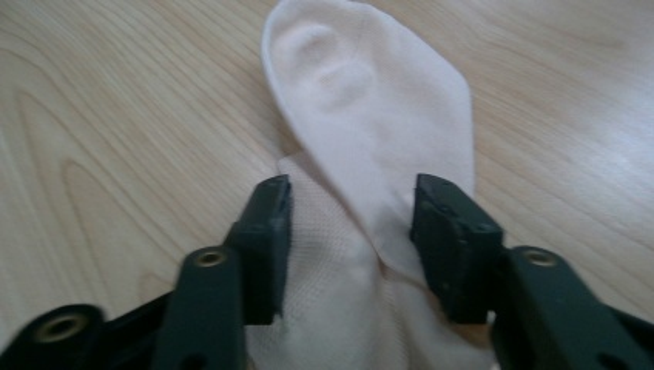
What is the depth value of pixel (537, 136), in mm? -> Approximately 134 mm.
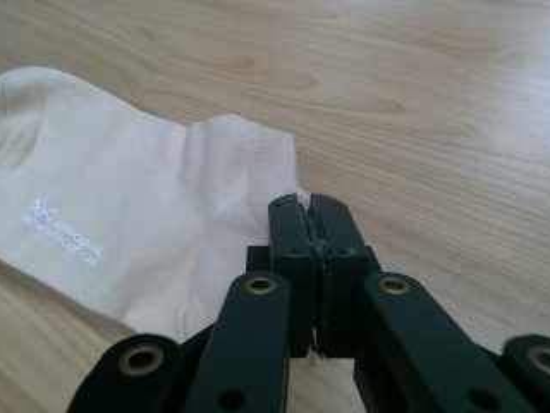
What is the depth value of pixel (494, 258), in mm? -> Approximately 139 mm.
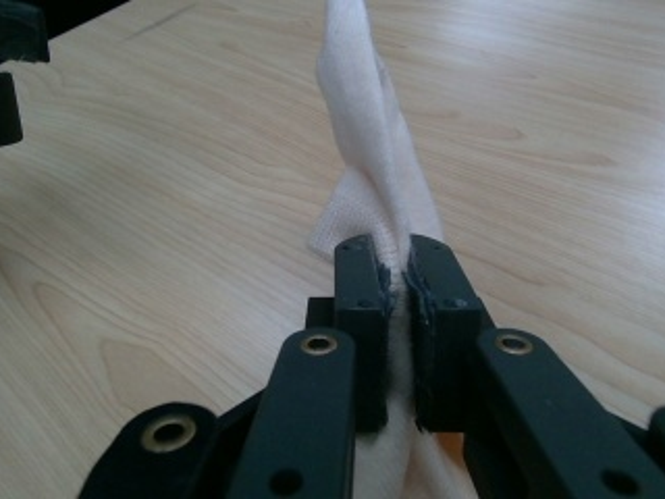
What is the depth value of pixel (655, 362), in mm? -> Approximately 164 mm.
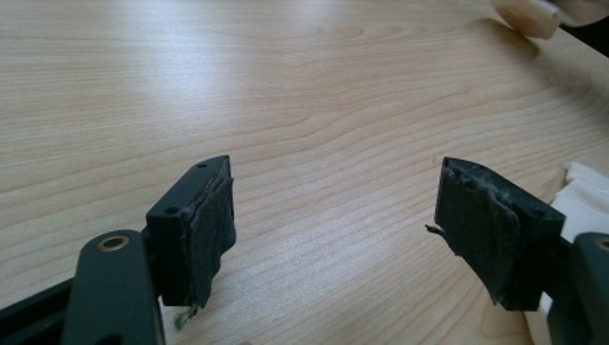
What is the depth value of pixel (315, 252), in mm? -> Approximately 125 mm.
